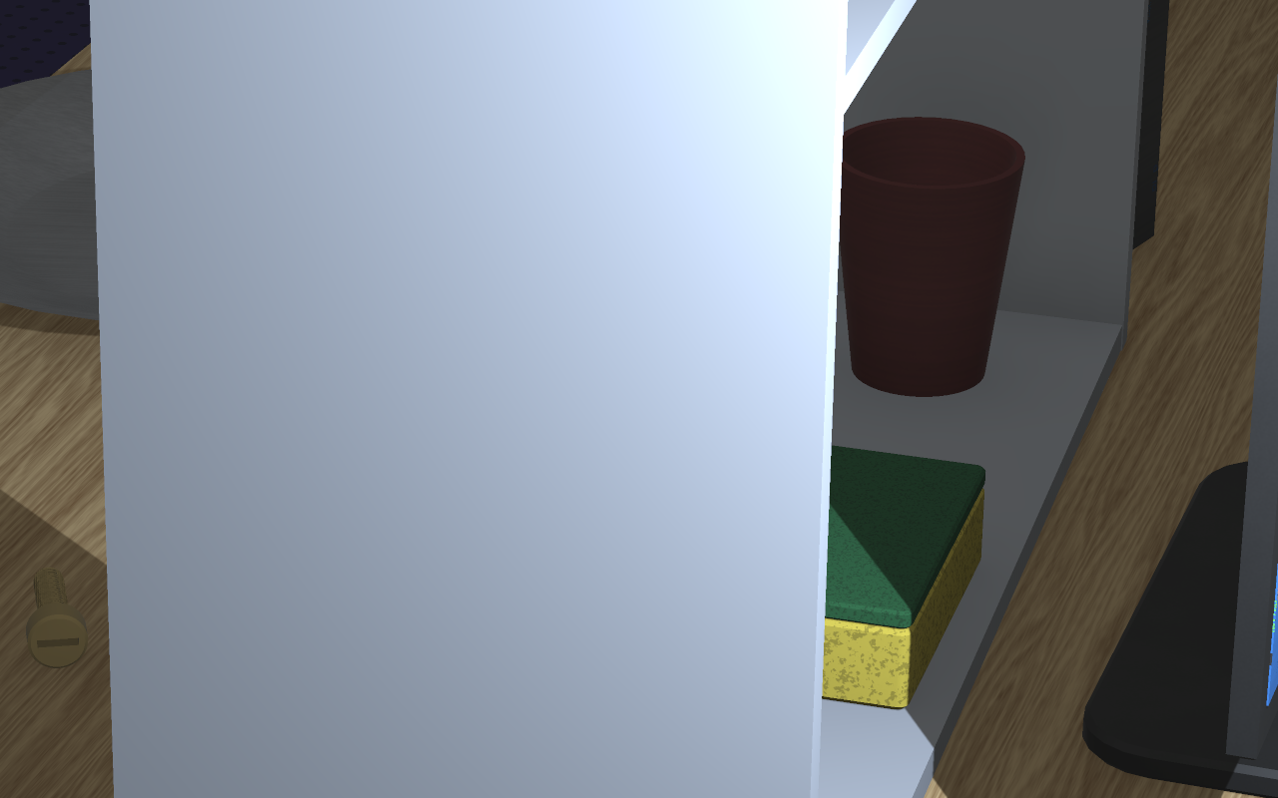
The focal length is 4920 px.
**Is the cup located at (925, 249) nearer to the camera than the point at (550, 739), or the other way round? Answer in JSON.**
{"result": "point at (550, 739)"}

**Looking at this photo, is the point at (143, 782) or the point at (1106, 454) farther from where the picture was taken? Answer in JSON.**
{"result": "point at (1106, 454)"}

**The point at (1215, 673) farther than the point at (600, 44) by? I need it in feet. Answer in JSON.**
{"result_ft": 1.0}

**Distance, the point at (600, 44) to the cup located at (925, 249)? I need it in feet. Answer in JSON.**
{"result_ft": 1.6}

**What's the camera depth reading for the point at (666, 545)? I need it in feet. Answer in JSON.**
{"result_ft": 4.2}

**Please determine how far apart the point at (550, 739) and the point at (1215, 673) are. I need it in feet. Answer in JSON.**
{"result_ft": 1.0}

